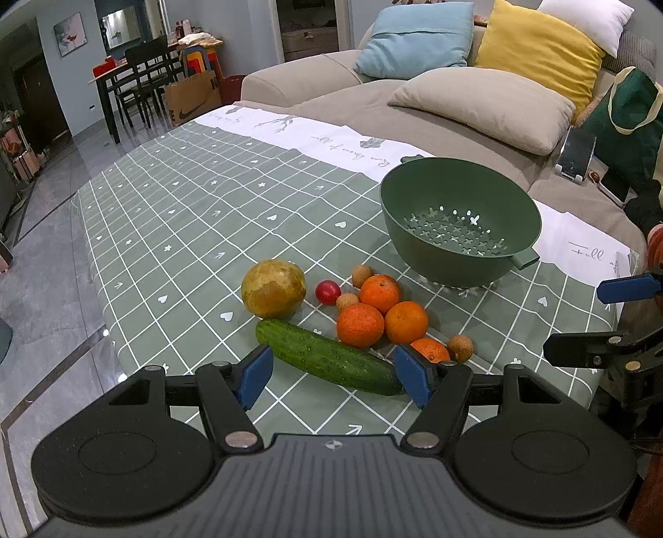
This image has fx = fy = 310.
**Question:** Checking: how far is the yellow-green pear at pixel <274, 289> from my camera right now?
[1] 12 in
[2] 18 in
**Answer:** [1] 12 in

**Question:** Does the small red fruit at pixel <327, 292> appear deeper in the image than the beige sofa at pixel <477, 104>?
[1] No
[2] Yes
**Answer:** [1] No

**Question:** Say the depth of the table at pixel <199, 207>.
[1] 19 in
[2] 36 in
**Answer:** [1] 19 in

**Question:** How far back from the lens is the green colander at pixel <460, 232>?
[1] 32 in
[2] 8 in
[3] 67 in
[4] 16 in
**Answer:** [4] 16 in

**Question:** Estimate the camera's range to point <324, 355>.
[1] 3 in
[2] 7 in
[3] 5 in
[4] 10 in
**Answer:** [4] 10 in

